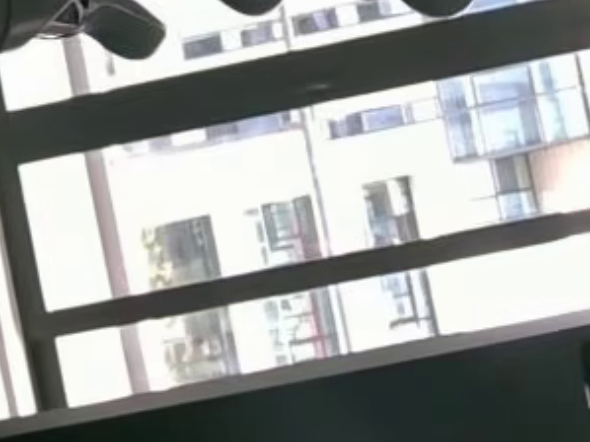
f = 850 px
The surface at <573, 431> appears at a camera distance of 34.3 centimeters.
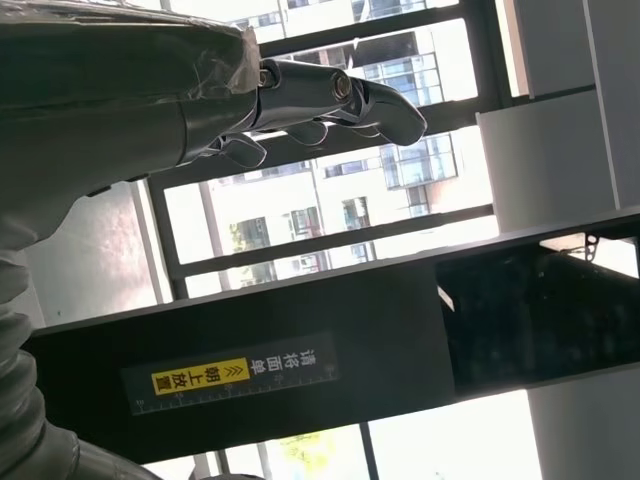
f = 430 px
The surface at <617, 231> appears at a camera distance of 34.8 centimeters.
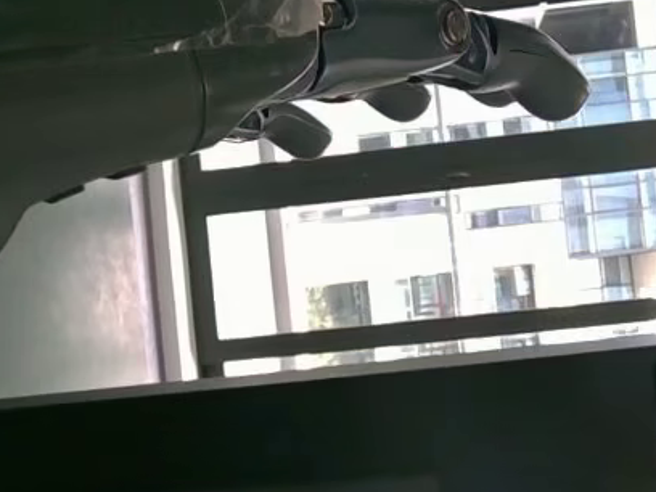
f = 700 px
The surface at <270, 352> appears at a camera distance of 199.9 centimeters.
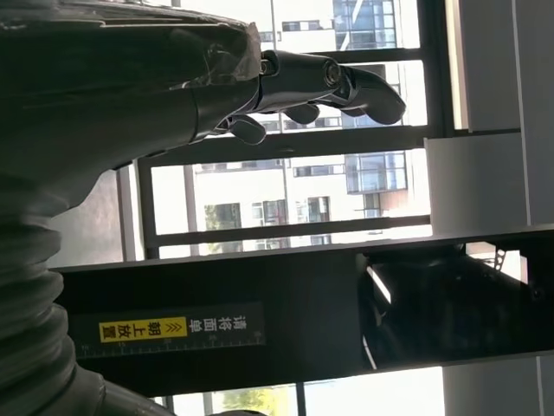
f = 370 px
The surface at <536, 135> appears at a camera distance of 173.8 centimeters.
